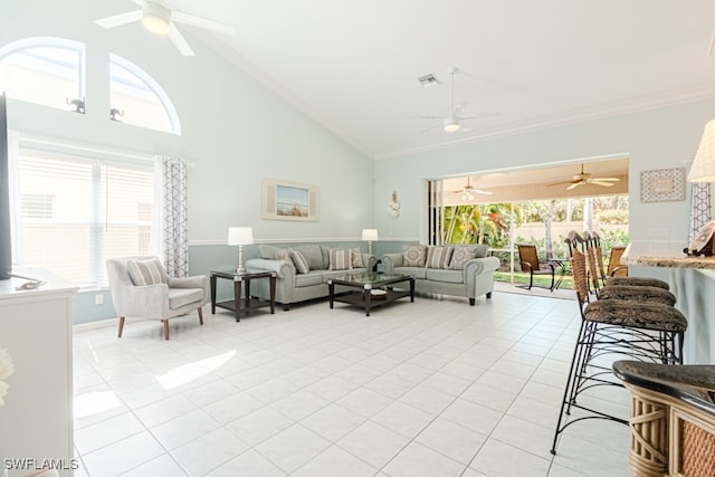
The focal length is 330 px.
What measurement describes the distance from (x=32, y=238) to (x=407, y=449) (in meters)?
4.39

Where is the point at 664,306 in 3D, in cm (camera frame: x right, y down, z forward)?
(160, 35, 174)

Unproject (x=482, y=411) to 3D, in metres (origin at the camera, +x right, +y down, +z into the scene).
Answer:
(0.80, 1.12, 2.16)

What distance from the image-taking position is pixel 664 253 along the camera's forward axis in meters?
2.07

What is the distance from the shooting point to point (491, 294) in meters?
5.98

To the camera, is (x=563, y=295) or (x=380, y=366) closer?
(x=380, y=366)

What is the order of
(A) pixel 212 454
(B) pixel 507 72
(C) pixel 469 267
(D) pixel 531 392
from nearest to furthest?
1. (A) pixel 212 454
2. (D) pixel 531 392
3. (B) pixel 507 72
4. (C) pixel 469 267

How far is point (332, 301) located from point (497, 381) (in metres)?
2.87

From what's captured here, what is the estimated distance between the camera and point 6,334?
122 centimetres

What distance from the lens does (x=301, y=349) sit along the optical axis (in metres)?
3.32

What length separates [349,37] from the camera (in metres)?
4.38

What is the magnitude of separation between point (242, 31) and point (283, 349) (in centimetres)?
433

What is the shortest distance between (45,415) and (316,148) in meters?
5.92

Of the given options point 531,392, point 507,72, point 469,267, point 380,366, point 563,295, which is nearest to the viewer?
point 531,392

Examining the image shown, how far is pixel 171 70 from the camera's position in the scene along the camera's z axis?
181 inches

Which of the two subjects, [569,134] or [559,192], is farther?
[559,192]

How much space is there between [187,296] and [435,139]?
5.31m

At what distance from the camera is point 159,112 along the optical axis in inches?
184

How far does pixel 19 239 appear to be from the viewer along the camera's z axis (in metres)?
3.46

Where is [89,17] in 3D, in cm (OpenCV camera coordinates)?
(-316, -261, 395)

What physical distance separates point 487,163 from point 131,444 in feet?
20.7

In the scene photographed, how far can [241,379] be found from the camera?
2635mm

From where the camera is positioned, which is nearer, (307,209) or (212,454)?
(212,454)
